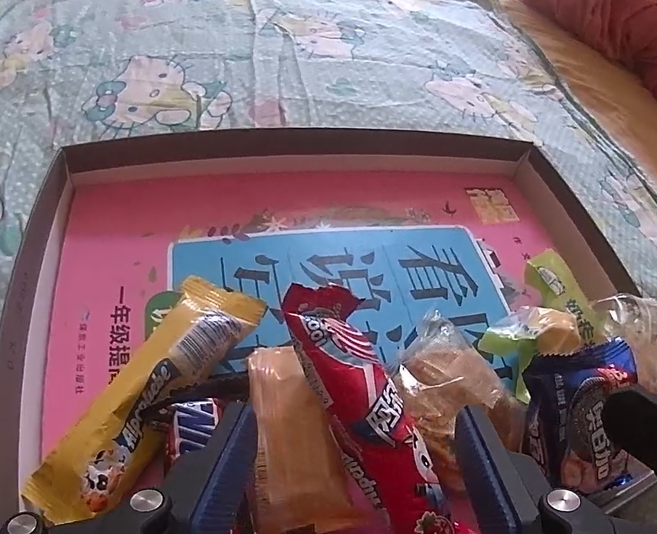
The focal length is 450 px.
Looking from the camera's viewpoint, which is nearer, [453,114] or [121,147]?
[121,147]

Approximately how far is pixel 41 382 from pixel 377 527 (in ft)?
0.483

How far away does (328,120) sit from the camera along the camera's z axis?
12.07 inches

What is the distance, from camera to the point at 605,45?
0.581m

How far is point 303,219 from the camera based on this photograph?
0.782 feet

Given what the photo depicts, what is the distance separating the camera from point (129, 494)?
132mm

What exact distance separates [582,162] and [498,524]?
37.0 centimetres

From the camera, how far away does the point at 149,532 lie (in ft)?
0.215

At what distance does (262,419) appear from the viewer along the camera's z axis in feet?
0.492

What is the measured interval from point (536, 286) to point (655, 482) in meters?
0.118

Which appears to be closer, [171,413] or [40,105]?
[171,413]

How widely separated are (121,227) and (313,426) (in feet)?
0.472

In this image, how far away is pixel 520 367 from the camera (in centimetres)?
17.7

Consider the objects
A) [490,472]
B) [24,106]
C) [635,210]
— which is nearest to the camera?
[490,472]

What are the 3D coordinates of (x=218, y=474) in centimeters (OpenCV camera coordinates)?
(-2.4, 4.4, 8.7)

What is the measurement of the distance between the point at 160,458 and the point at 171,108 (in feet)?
0.771

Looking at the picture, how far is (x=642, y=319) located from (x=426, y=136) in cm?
16.4

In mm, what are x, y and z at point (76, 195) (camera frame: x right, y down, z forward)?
(-140, -42, 220)

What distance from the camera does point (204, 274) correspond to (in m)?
0.206

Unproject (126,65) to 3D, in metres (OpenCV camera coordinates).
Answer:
(-0.166, -0.166, 0.314)

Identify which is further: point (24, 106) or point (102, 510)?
point (24, 106)

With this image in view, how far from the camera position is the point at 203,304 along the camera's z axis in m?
0.171

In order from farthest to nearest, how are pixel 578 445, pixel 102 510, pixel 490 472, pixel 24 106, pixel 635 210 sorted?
pixel 635 210 > pixel 24 106 > pixel 578 445 > pixel 102 510 > pixel 490 472
